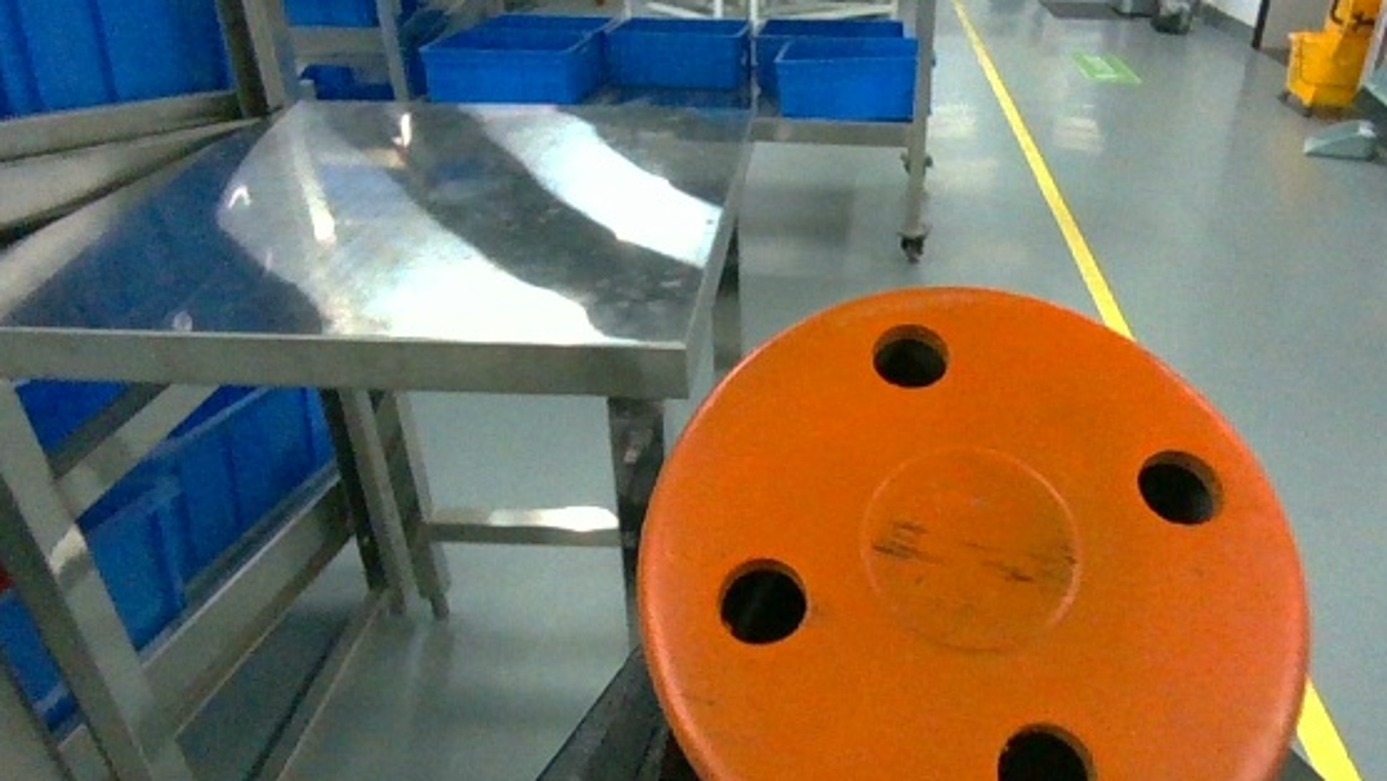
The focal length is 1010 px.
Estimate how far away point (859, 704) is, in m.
0.063
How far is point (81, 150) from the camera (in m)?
0.866
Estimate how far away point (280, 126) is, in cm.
108.4
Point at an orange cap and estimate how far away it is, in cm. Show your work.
Position in the image: (974, 585)
Opposite edges: (670, 459), (1279, 764)
Size in pixels = √((1279 - 670)² + (764 - 459)²) = 681 px
Real size ≈ 4.4 cm
Distance = focal length · real size / size in pixels = 1010 · 4.4 / 681 = 6.5 cm
